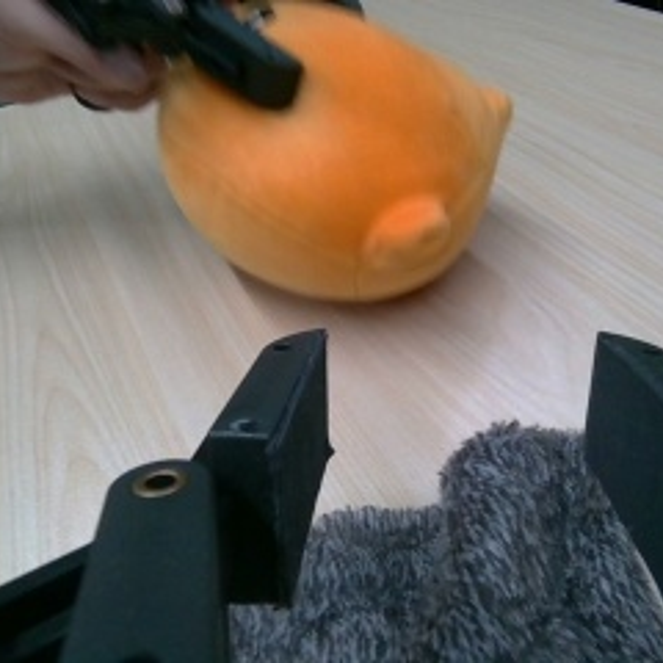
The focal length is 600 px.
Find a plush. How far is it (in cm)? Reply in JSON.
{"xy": [330, 189], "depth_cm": 21.0}
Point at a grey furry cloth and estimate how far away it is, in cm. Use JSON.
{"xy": [493, 575], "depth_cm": 12.9}
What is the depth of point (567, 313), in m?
0.26
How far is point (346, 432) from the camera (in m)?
0.22
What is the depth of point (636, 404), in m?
0.09
